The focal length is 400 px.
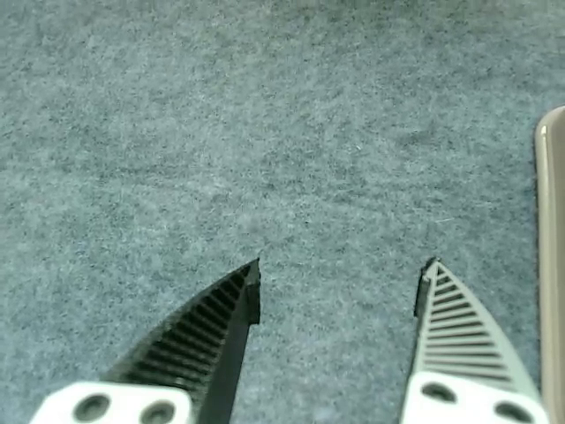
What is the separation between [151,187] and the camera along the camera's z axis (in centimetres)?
19.2

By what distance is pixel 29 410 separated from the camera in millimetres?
164

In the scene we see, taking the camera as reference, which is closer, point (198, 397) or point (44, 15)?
point (198, 397)

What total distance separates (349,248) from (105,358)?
11.2 centimetres

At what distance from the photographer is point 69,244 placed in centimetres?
18.7

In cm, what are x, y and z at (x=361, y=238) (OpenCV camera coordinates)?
(3.4, 1.1, 17.1)

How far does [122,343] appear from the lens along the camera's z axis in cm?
16.9

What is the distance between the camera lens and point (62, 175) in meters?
0.20

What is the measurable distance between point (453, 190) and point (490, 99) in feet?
0.16

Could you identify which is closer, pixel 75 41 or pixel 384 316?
pixel 384 316

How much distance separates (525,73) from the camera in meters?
0.19

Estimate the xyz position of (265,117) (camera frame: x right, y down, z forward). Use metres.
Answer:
(-0.008, -0.046, 0.197)

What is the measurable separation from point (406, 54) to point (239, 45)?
3.40 inches

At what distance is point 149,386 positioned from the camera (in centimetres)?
7.8

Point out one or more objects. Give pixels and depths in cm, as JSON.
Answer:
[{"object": "basket", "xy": [549, 265], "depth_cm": 15.5}]

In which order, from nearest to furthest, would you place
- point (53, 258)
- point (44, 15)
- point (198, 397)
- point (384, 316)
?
point (198, 397) < point (384, 316) < point (53, 258) < point (44, 15)

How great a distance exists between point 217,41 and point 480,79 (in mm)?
135

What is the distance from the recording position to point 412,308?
0.521 feet
